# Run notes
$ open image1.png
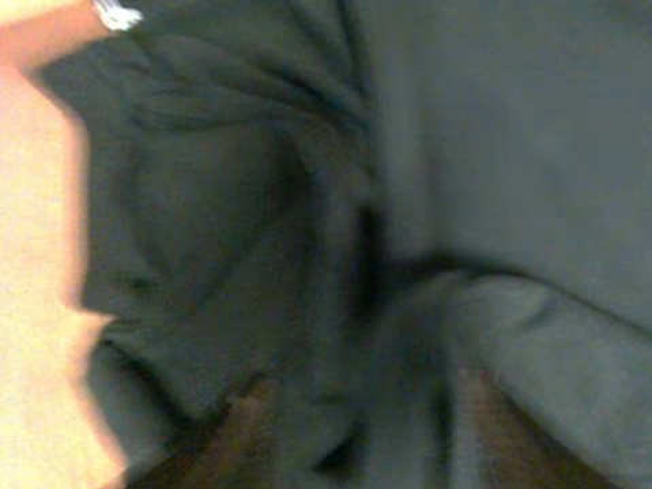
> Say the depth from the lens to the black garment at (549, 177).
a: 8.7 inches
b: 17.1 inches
a
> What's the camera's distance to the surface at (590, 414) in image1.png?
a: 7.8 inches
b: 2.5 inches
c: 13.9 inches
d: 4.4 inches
a
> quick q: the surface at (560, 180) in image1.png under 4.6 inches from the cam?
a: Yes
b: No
b
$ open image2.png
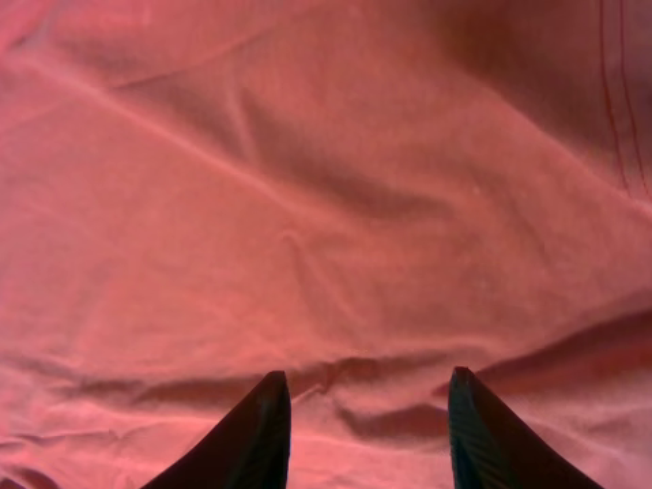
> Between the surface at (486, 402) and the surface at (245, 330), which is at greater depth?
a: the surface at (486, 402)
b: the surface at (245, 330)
b
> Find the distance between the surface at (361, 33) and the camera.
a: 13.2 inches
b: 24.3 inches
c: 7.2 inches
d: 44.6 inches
c
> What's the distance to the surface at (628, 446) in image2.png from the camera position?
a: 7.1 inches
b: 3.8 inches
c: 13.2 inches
a
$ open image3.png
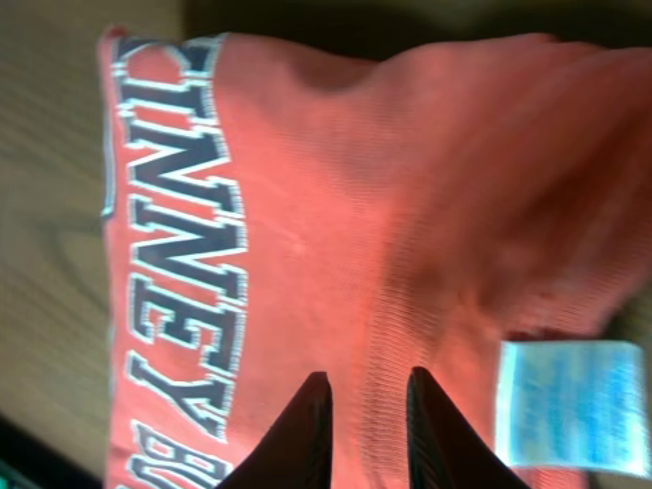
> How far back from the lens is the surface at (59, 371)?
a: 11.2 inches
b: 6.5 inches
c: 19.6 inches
a
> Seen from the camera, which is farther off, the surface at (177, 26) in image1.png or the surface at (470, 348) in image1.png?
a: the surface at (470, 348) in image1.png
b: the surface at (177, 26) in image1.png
b
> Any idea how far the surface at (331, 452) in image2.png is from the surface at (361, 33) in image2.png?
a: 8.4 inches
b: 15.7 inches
a
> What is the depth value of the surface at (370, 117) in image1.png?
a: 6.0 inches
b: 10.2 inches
b
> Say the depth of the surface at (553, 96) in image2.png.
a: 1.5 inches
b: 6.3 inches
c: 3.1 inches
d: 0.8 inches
b
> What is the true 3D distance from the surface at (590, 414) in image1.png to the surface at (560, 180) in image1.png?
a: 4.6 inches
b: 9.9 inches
a
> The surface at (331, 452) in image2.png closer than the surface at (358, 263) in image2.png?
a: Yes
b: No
b
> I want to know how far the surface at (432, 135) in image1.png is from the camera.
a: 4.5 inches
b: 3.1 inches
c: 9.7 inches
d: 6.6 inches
c
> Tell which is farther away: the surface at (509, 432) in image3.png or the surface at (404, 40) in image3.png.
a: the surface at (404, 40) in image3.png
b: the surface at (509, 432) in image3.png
a
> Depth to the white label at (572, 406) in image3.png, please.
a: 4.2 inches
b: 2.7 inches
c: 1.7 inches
a
